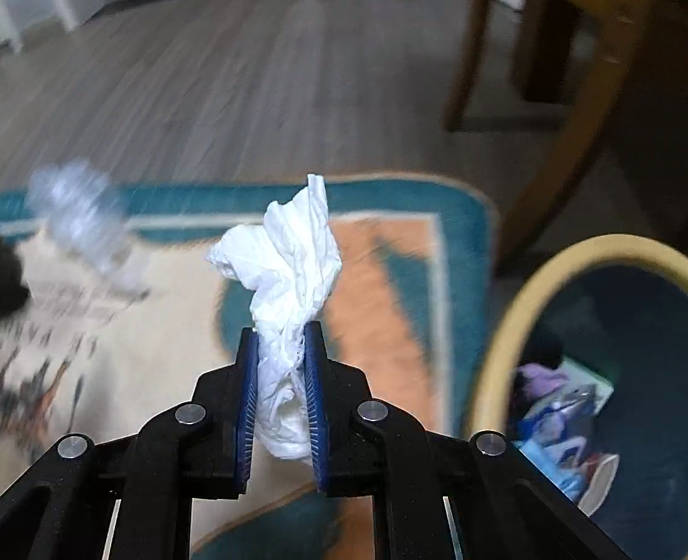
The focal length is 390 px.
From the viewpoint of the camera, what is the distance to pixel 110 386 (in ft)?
0.717

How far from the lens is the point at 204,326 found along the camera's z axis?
23.9cm

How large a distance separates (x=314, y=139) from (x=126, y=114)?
18.84 inches

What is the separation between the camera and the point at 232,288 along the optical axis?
0.823 ft

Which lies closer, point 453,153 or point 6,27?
point 453,153

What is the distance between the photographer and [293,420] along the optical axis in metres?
0.122

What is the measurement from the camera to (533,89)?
26.68 inches

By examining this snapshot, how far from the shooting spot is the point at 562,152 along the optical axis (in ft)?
1.080

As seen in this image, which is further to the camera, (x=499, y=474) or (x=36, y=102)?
(x=36, y=102)

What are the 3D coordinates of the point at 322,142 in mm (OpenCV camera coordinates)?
(-35, -240, 650)

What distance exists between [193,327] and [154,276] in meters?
0.054

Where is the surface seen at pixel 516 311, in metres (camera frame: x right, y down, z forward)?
(0.098, 0.019, 0.202)

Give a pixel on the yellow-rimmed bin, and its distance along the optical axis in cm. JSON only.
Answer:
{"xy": [501, 331], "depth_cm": 19.7}

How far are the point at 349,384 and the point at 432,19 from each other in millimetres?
1142

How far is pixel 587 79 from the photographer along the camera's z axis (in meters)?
0.262

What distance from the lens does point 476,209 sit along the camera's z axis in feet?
0.942

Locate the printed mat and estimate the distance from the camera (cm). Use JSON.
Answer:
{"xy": [169, 331], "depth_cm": 23.8}

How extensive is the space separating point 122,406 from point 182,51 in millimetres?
1031

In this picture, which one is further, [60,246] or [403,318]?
[60,246]
